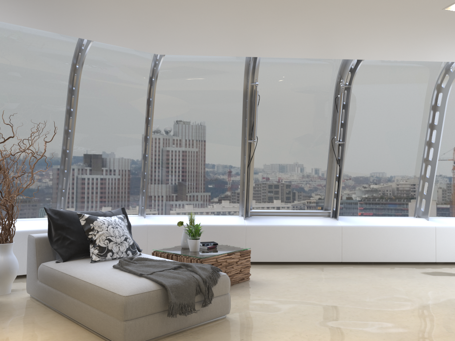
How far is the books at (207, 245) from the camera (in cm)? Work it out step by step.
Opposite edges: (199, 245), (217, 245)
Physical span ≈ 24.2 cm
Span in pixels = 217 − 199 = 18 px
Focal length ≈ 390 px
Distance = focal length × physical span / span in pixels = 390 × 24.2 / 18 = 524.3 cm
